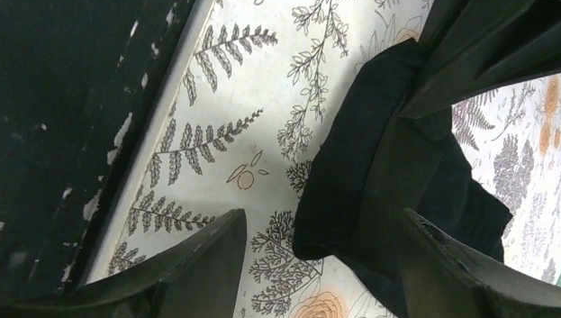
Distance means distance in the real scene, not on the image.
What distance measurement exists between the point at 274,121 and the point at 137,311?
103 millimetres

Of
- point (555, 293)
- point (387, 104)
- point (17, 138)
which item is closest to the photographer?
point (555, 293)

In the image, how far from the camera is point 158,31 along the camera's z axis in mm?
127

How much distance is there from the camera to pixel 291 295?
178mm

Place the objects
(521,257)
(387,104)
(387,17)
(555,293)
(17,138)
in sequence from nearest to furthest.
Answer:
(555,293), (17,138), (387,104), (387,17), (521,257)

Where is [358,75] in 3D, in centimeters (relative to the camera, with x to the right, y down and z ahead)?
(3.6, -3.8, 17.6)

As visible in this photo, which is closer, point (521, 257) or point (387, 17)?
point (387, 17)

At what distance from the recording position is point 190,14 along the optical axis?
133mm

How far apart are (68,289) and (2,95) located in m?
0.058

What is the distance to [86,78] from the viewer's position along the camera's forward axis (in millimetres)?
117

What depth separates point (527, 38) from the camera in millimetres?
138

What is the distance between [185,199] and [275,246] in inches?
1.89

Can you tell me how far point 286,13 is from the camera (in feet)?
0.509

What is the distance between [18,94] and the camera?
0.108 m

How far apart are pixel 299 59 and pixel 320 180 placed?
2.06 inches

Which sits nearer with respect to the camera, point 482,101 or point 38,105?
point 38,105

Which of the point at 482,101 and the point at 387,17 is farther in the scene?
the point at 482,101

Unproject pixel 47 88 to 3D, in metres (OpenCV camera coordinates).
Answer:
(-0.062, -0.019, 0.111)

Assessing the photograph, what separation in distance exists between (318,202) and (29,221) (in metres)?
0.102

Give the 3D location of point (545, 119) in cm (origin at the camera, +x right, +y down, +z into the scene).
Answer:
(25.3, -3.8, 34.7)

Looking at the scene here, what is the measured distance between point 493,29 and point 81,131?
135 mm

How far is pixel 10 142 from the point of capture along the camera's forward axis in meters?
0.108

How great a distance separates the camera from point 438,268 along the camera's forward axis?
0.286 ft
